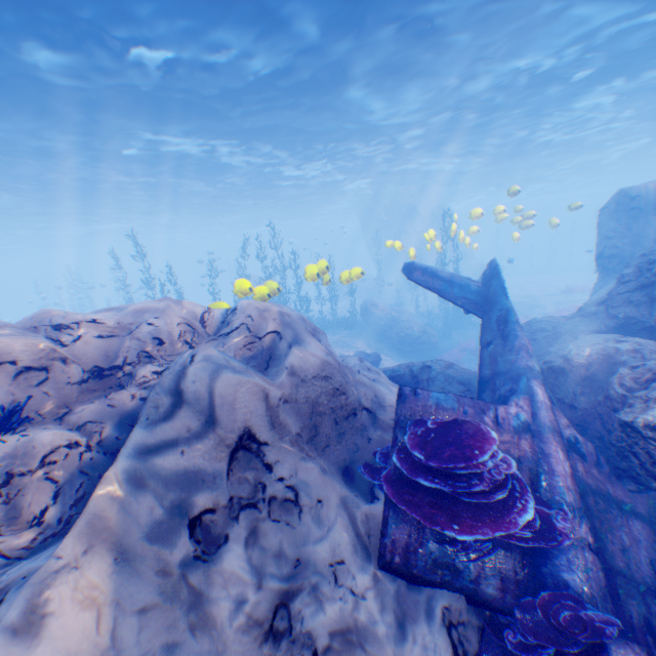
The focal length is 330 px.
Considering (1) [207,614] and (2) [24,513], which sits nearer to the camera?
(1) [207,614]

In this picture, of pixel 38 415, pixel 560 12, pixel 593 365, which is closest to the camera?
pixel 38 415

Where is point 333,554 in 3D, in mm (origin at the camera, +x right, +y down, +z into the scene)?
(63, 2527, 3668)

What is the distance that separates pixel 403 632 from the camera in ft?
11.1

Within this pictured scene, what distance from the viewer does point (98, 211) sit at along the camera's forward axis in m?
32.8

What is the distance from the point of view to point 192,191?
96.6ft

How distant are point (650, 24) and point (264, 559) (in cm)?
2243

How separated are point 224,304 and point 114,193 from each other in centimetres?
2666

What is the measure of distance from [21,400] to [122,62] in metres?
13.5

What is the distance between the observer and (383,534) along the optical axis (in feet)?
13.2

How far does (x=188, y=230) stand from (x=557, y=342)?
5240 centimetres

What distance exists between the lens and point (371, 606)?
3404 millimetres

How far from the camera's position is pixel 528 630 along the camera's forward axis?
11.7ft

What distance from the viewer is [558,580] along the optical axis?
3.94m

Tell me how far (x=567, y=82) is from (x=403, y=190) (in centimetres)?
2118

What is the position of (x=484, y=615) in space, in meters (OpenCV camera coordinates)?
(1.86, 3.43, 3.91)

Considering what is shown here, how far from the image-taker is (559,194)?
60.3 metres

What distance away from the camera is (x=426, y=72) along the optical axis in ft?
48.7

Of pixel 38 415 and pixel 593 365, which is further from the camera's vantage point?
pixel 593 365

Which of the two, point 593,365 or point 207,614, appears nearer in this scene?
point 207,614

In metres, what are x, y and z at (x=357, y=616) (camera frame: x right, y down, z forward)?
(0.29, 2.87, 3.26)

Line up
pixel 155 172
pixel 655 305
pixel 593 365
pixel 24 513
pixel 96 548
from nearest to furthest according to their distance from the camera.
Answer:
1. pixel 96 548
2. pixel 24 513
3. pixel 593 365
4. pixel 655 305
5. pixel 155 172

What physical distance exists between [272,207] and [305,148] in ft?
64.6
